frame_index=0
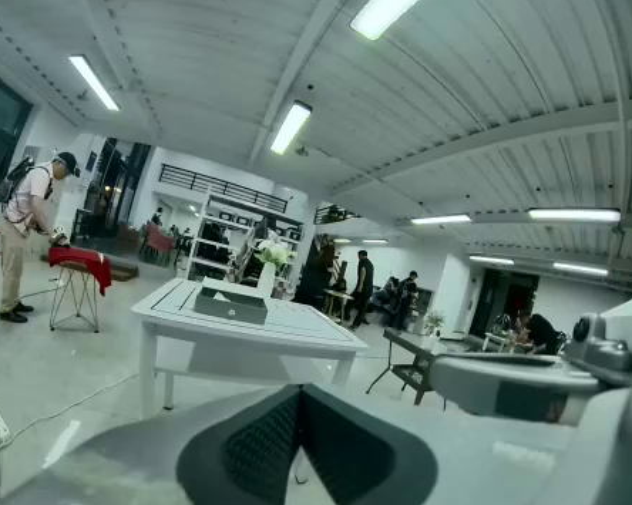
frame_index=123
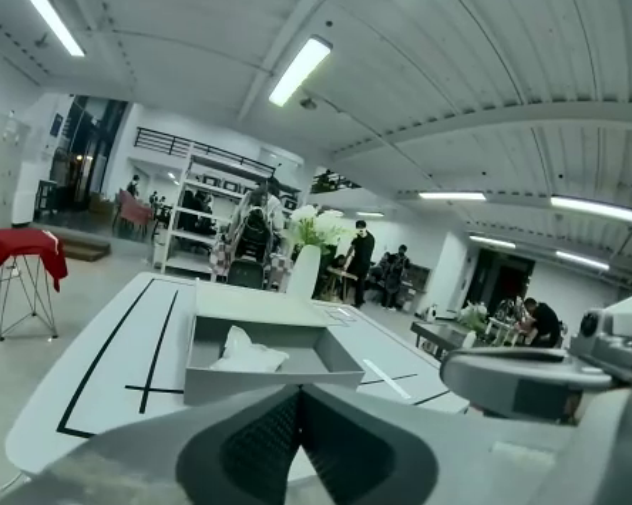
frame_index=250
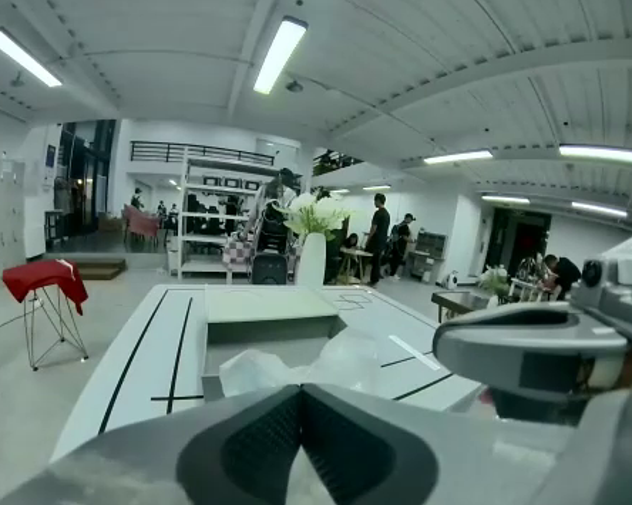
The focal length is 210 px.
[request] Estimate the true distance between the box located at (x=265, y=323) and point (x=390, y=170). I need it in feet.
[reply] Around 15.9 feet, point to point.
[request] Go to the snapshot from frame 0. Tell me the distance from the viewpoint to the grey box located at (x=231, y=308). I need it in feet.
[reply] That's 2.0 feet.
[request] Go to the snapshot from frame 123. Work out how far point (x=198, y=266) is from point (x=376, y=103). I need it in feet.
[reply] Roughly 10.5 feet.
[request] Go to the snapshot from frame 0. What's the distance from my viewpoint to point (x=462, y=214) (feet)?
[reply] That's 10.0 feet.
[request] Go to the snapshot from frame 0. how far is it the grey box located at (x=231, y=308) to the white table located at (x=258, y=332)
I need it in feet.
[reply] Looks like 0.4 feet.
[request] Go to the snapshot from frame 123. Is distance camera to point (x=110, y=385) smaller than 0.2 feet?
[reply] No
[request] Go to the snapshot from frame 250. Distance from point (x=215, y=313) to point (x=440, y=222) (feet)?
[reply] approx 17.8 feet
